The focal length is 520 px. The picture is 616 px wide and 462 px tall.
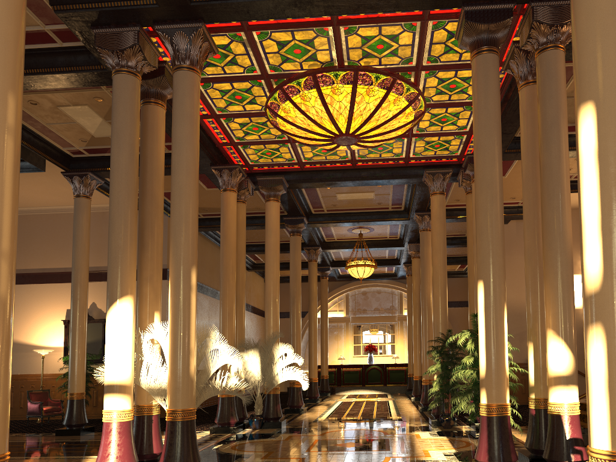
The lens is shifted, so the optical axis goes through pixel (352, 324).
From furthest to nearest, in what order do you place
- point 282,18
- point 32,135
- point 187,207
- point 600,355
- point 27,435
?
point 27,435, point 32,135, point 282,18, point 187,207, point 600,355

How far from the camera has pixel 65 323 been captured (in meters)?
15.3

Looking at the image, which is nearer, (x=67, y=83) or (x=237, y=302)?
(x=67, y=83)

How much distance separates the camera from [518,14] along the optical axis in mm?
7112

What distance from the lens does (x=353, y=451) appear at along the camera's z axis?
8585 millimetres

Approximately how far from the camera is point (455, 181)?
1303cm

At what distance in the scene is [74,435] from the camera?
11.4 m

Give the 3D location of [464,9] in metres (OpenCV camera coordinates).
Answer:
(1.38, -3.94, 6.54)

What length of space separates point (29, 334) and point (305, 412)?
8518mm

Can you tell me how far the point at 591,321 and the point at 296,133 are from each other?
803cm

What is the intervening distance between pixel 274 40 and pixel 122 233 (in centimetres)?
359

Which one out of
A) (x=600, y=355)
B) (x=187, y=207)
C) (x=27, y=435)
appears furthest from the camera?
(x=27, y=435)

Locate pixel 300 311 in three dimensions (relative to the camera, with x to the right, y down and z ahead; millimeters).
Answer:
(-1475, -370, 15779)

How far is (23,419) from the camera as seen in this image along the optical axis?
15270 millimetres

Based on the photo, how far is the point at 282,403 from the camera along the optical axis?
19670 millimetres

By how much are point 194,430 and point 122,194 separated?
126 inches

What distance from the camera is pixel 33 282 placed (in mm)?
15565

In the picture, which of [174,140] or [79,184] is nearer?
[174,140]

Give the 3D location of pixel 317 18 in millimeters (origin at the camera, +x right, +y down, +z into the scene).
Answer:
(-488, -4201, 7184)

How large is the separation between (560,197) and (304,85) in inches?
182

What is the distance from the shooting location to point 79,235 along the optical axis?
465 inches

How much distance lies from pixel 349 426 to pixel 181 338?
20.2 feet

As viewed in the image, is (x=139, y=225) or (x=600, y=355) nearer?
(x=600, y=355)
